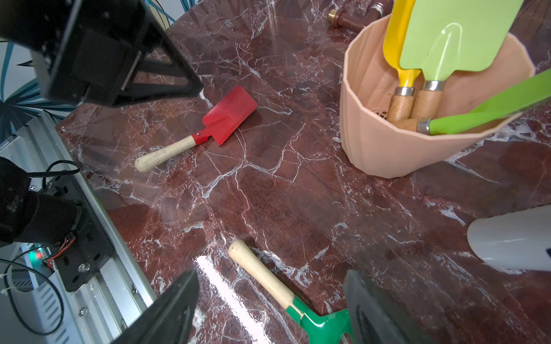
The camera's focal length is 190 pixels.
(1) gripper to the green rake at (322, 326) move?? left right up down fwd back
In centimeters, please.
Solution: right by 5.4, down by 14.3, forward by 5.2
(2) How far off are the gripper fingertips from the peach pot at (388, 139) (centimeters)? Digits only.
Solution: 13.9
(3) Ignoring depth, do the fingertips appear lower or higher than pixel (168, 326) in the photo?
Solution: higher
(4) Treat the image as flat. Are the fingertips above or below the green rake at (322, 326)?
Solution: above
